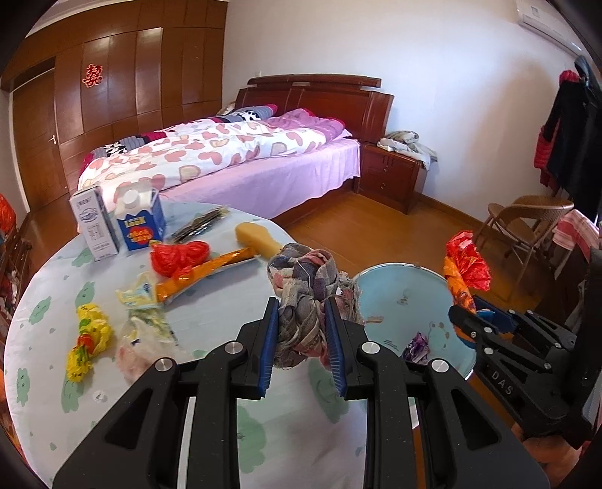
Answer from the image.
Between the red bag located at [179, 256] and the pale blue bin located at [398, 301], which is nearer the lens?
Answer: I'd say the red bag.
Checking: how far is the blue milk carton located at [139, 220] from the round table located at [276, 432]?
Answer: Approximately 0.356 m.
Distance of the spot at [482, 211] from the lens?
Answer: 1.602 m or so.
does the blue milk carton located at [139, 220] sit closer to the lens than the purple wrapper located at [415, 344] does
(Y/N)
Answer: Y
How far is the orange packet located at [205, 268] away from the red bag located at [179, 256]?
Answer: Looks like 0.048 m.
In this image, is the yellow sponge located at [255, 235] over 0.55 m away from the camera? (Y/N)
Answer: N
